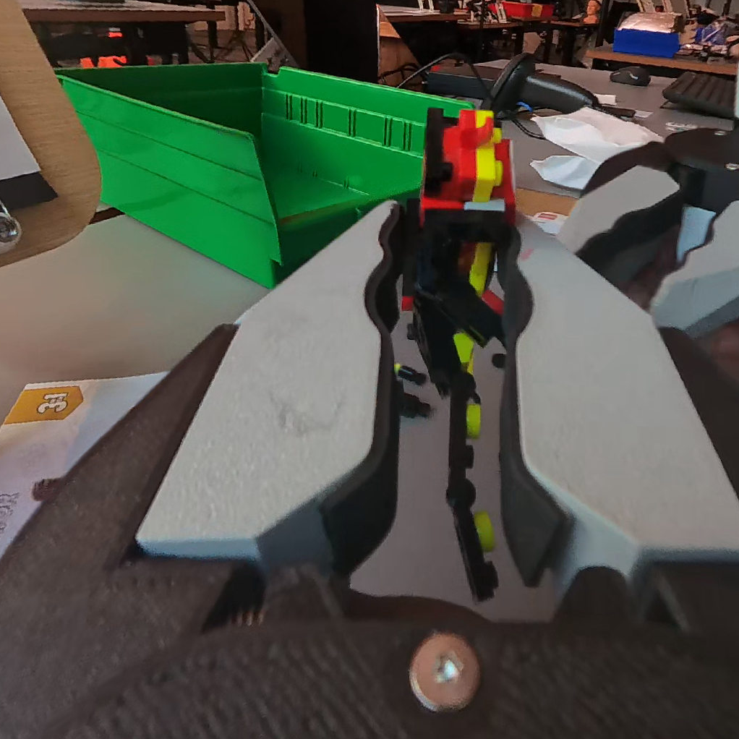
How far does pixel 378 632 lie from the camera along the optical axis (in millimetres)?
58

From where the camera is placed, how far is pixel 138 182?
0.439 meters

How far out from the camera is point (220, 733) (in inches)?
2.15

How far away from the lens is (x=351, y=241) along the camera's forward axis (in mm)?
114

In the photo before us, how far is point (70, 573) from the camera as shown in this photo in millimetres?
71

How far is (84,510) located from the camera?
7.6 centimetres

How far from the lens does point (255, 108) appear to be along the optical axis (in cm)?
59.8
